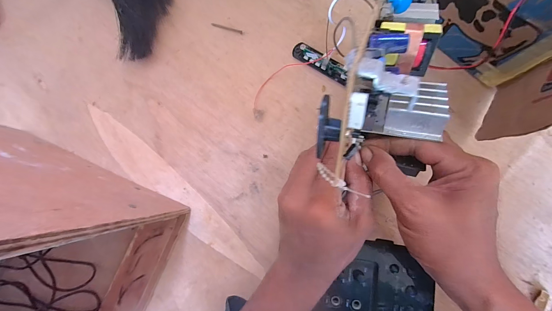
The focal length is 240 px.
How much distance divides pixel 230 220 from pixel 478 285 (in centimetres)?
26.8

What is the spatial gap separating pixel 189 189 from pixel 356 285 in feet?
0.814

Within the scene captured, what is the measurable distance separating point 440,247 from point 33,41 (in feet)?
2.004

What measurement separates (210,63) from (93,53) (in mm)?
186

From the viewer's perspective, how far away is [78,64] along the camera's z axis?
38.0 cm

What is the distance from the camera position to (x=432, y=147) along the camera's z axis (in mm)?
200

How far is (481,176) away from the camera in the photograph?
0.573 feet

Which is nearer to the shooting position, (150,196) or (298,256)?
(298,256)

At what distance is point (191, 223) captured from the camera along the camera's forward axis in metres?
0.346

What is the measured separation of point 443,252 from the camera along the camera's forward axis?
17.5 centimetres

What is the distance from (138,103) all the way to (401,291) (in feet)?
1.409

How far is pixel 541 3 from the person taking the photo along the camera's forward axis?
229mm

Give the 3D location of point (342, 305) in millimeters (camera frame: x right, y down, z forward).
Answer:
(73, 165, 268)

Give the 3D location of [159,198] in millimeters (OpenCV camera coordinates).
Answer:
(-155, 57, 325)

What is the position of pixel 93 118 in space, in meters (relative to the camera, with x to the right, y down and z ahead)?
(-0.280, -0.057, 0.374)

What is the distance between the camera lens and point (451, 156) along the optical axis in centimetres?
19.1

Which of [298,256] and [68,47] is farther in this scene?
[68,47]

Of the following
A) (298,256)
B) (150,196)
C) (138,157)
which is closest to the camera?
(298,256)

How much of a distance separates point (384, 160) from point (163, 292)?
1.092ft

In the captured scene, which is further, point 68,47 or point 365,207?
point 68,47

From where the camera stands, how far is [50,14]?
1.307 ft

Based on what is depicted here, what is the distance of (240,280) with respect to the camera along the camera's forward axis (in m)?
0.333

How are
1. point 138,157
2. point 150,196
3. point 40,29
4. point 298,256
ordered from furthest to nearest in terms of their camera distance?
point 40,29, point 138,157, point 150,196, point 298,256
